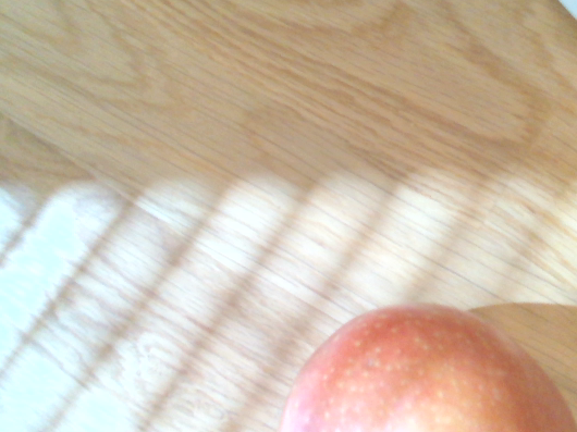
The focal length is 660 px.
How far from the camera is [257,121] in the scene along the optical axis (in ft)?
0.76

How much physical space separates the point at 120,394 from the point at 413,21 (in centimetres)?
16.3

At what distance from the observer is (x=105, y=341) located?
8.92 inches

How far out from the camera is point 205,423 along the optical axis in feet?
0.73

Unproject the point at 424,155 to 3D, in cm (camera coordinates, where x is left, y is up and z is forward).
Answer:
(-4.7, 2.1, 22.8)

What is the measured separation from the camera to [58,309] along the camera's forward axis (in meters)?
0.23

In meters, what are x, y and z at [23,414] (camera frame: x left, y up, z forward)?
(0.087, -0.065, 0.225)

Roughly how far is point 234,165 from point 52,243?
0.221ft

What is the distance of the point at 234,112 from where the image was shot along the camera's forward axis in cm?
23.4

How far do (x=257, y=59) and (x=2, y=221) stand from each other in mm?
105

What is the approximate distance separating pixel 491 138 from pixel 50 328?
0.536 ft

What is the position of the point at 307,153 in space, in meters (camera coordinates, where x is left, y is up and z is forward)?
(-0.007, 0.022, 0.230)

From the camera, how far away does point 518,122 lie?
8.93 inches

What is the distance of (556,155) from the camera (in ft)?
0.74

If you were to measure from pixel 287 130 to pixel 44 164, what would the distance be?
0.09 m

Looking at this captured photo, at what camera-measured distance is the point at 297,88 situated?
0.23 m

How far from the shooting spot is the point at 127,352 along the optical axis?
0.23m
